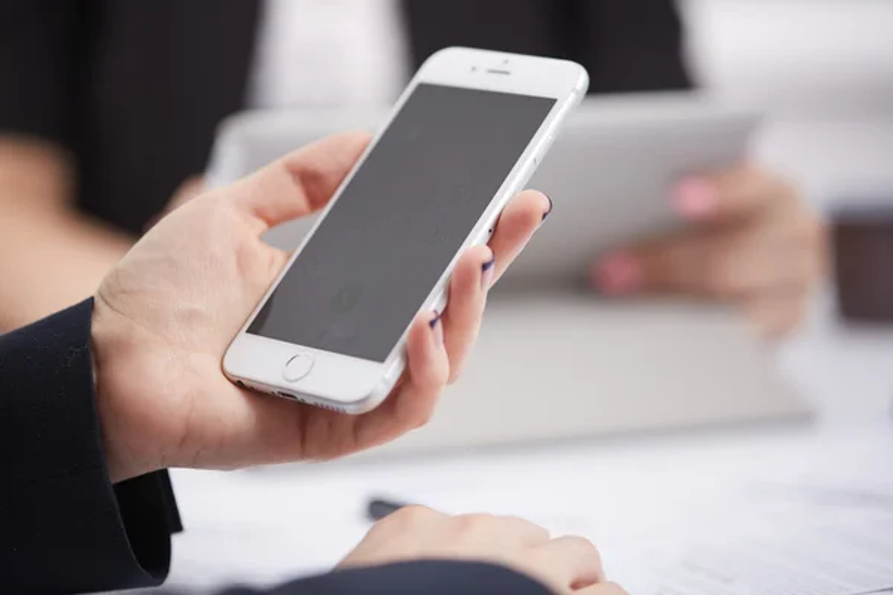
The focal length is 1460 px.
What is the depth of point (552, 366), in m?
0.56
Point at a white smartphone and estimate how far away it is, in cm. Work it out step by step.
Pixel: (402, 226)
Edge pixels: (274, 393), (533, 57)
Size in pixels = √((533 - 274)² + (393 - 57)²) = 424 px
Physical size ≈ 12.6 cm
Depth = focal length · physical size / size in pixels = 1460 · 12.6 / 424 = 43.4 cm
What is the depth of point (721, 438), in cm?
52.6
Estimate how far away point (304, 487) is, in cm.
49.9
